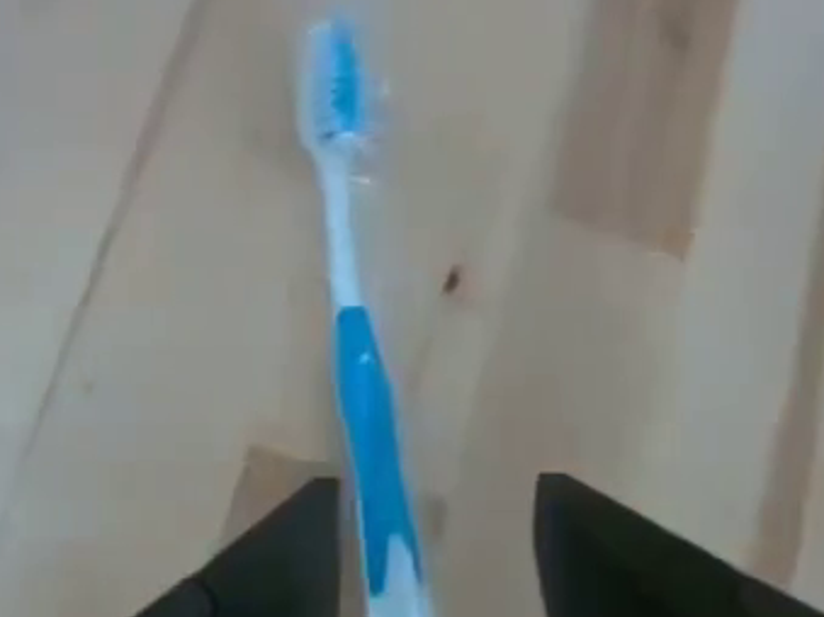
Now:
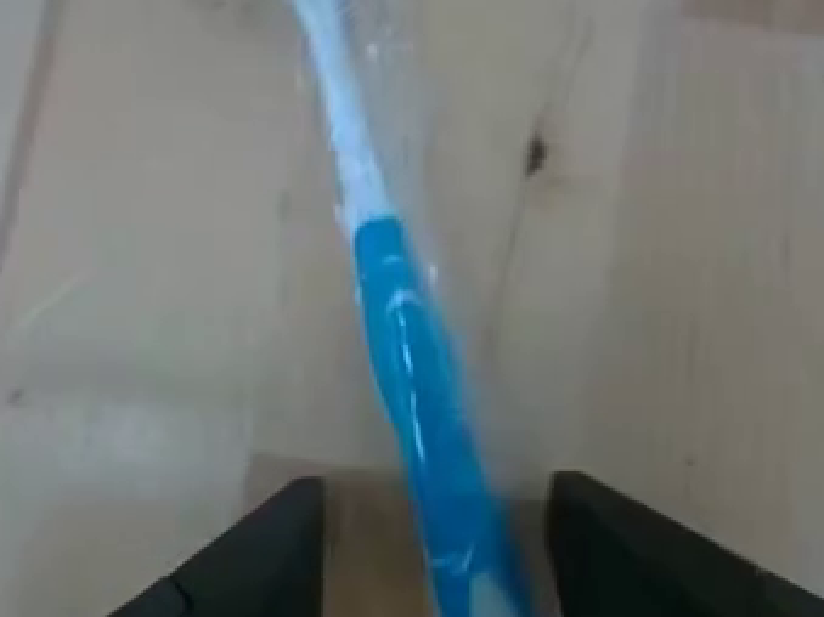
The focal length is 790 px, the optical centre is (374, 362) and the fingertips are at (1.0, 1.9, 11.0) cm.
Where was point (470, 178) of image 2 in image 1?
[411, 291]
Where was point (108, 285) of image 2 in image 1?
[164, 320]
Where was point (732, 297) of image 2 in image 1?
[558, 388]
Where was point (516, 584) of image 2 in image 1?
[413, 543]
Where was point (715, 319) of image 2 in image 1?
[547, 400]
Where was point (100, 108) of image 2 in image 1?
[177, 203]
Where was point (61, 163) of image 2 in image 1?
[144, 234]
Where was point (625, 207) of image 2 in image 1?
[501, 323]
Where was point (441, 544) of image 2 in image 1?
[366, 513]
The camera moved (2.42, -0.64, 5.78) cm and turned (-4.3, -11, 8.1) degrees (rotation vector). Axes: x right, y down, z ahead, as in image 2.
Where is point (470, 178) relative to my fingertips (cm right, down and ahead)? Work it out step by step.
In image 1: (411, 291)
Lens distortion: small
Without the rotation = (411, 291) rotated by (4.3, 11, -8.1) degrees = (552, 212)
Disparity in x = 552 - 470 = 82 px
Pixels from centre = 552 - 374 = 178 px
Depth = (focal length × move right - pixels from centre × move ahead) / disparity = (790 × 2.42 - 178 × 5.78) / 82 = (1911.8 - 1028.84) / 82 = 882.96 / 82 = 10.8 cm
Right of the camera = (x - centre x) × depth / focal length = (470 - 374) × 10.8 / 790 = 1.3 cm
Down from the camera = (y - centre y) × depth / focal length = (178 - 362) × 10.8 / 790 = -2.5 cm
From the fingertips = (right, down, depth) - fingertips = (1.3, -2.5, 10.8) - (1.0, 1.9, 11.0) = (0.3, -4.4, -0.2) cm
Between the fingers? no
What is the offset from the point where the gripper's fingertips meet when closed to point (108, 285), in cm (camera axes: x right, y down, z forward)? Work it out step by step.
In image 1: (164, 320)
Lens distortion: small
Without the rotation = (164, 320) rotated by (4.3, 11, -8.1) degrees = (311, 281)
Disparity in x = 311 - 108 = 203 px
Pixels from centre = 311 - 374 = -63 px
Depth = (focal length × move right - pixels from centre × move ahead) / disparity = (790 × 2.42 - (-63) × 5.78) / 203 = (1911.8 - (-364.14)) / 203 = 2275.94 / 203 = 11.2 cm
Right of the camera = (x - centre x) × depth / focal length = (108 - 374) × 11.2 / 790 = -3.8 cm
Down from the camera = (y - centre y) × depth / focal length = (285 - 362) × 11.2 / 790 = -1.1 cm
From the fingertips = (right, down, depth) - fingertips = (-3.8, -1.1, 11.2) - (1.0, 1.9, 11.0) = (-4.8, -3.0, 0.2) cm
Between the fingers? no
